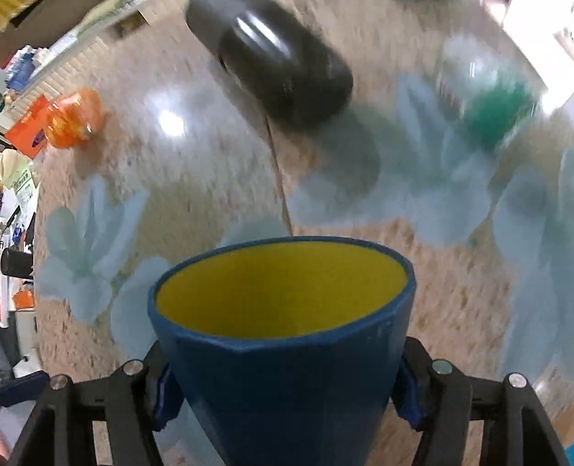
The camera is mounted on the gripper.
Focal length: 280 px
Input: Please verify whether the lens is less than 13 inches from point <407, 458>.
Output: Yep
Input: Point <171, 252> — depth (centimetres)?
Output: 21.8
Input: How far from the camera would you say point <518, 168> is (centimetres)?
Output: 17.9
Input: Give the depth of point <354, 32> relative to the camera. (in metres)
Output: 0.238
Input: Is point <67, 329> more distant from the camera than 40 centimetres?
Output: Nope
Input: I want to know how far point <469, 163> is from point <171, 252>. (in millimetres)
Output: 255
